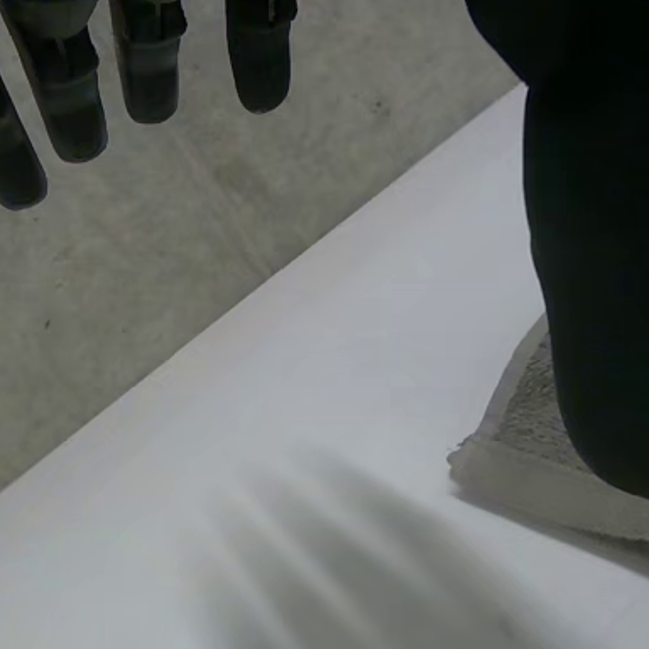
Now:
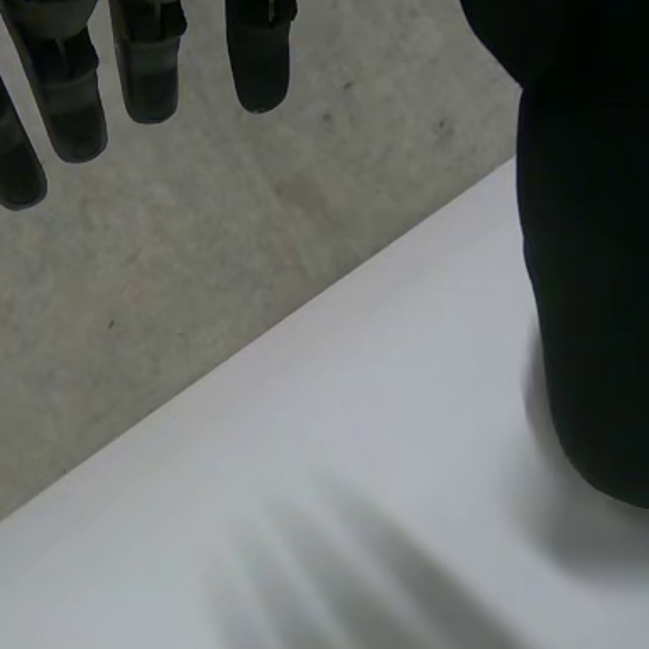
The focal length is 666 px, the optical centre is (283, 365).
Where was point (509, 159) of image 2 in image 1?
[448, 140]
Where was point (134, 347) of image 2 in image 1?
[73, 346]
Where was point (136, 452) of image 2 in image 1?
[82, 456]
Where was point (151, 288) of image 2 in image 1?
[88, 283]
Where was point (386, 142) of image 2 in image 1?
[324, 123]
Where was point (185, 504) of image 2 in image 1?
[138, 506]
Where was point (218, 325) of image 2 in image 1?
[162, 319]
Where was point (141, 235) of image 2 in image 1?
[74, 228]
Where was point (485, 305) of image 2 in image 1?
[440, 278]
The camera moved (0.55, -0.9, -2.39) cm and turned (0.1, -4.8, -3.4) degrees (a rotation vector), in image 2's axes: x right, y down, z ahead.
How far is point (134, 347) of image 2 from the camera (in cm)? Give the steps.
Same point in image 1: (73, 346)
Lens distortion: small
Without the rotation = (73, 346) rotated by (-0.1, 4.8, 3.4) degrees = (134, 337)
Disparity in y = 337 - 347 = -10 px
Pixels from centre = 337 - 365 = -28 px
Depth = (focal length × move down - pixels from centre × move ahead) / disparity = (666 × (-0.9) - (-28) × (-2.39)) / (-10) = (-599.4 - 66.92) / (-10) = -666.32 / (-10) = 66.6 cm
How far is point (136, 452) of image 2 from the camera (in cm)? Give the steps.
Same point in image 1: (82, 456)
Lens distortion: small
Without the rotation = (82, 456) rotated by (-0.1, 4.8, 3.4) degrees = (137, 445)
Disparity in y = 445 - 452 = -7 px, too small to triangulate
Estimated depth ≈ 60.9 cm
